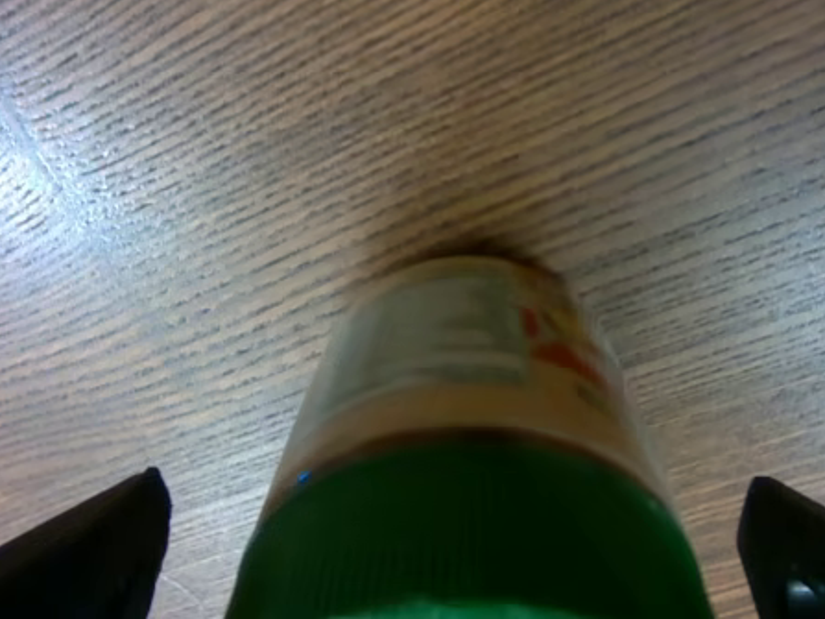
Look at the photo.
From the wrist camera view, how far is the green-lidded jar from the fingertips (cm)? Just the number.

3.0

